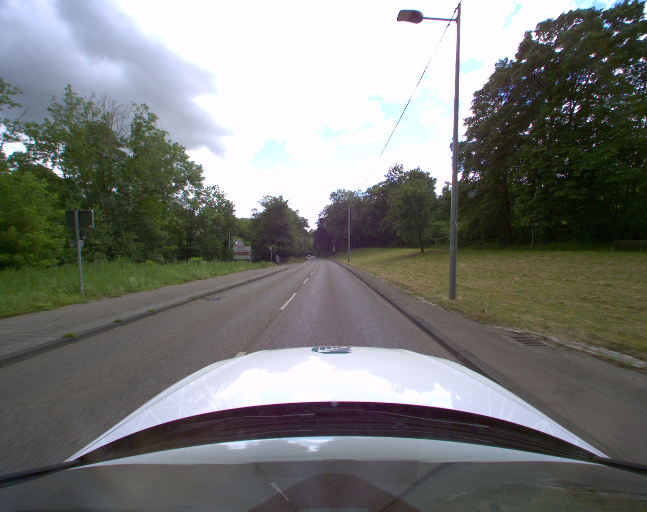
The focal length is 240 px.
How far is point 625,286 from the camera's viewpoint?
6.53 meters

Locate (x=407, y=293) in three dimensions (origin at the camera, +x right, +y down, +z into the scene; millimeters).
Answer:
(2852, 1366, 8695)

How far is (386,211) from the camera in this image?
214ft

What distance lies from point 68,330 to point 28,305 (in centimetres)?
284

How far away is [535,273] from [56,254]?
98.1ft

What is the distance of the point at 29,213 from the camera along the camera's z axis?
16701 millimetres

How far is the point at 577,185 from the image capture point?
59.3 ft

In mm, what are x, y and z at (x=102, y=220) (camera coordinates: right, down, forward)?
(-22217, -3348, 23810)

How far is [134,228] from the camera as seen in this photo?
29.5 m

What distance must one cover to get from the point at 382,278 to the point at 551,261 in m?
8.20

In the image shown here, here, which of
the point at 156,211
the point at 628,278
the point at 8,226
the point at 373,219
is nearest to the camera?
the point at 628,278

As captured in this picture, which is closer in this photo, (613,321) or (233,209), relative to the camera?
(613,321)

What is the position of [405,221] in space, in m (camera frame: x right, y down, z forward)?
(9.22, -3.89, 28.58)

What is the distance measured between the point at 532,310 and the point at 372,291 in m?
5.32

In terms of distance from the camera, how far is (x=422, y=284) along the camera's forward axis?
945 cm

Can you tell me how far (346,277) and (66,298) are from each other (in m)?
12.5

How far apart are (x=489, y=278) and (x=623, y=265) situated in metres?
4.53

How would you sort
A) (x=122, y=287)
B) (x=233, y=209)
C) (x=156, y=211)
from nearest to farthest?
(x=122, y=287)
(x=156, y=211)
(x=233, y=209)

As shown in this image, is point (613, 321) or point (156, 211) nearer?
point (613, 321)

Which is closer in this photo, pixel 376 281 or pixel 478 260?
pixel 376 281

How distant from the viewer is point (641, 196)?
16.5 metres

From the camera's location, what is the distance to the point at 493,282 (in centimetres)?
883

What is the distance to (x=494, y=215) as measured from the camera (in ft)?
87.4
